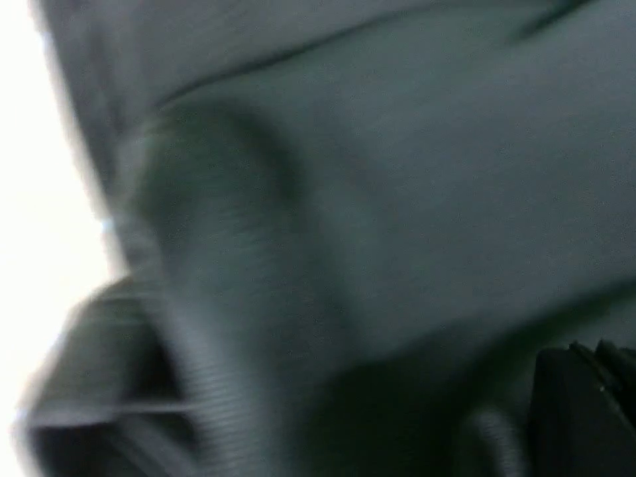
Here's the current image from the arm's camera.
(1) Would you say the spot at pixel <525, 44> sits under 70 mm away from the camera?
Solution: no
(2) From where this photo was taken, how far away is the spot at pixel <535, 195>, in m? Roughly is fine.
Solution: It's about 0.18 m away.
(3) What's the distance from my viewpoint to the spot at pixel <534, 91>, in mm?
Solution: Depth: 175 mm.
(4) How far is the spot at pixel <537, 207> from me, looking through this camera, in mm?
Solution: About 184 mm.
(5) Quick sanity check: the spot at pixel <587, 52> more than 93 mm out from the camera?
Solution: yes
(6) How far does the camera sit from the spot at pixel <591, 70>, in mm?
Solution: Around 176 mm.
